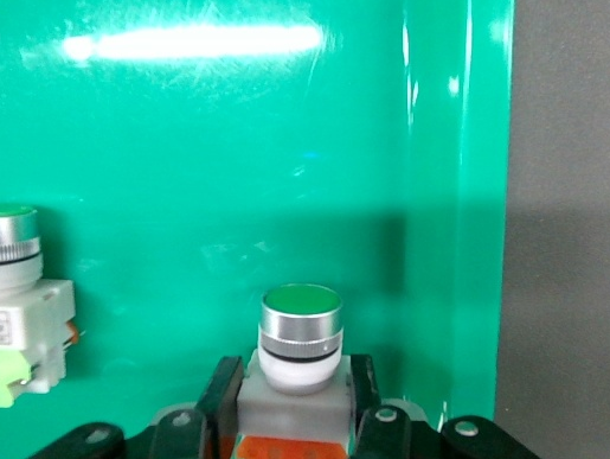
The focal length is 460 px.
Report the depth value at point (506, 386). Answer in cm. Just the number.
17.1

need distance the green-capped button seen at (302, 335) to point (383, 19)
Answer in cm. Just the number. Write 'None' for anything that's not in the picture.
10.3

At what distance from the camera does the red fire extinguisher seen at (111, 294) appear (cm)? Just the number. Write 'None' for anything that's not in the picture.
None

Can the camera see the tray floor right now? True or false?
True.

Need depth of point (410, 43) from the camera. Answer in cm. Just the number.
14.7

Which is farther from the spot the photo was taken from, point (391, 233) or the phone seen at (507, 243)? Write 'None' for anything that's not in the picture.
None

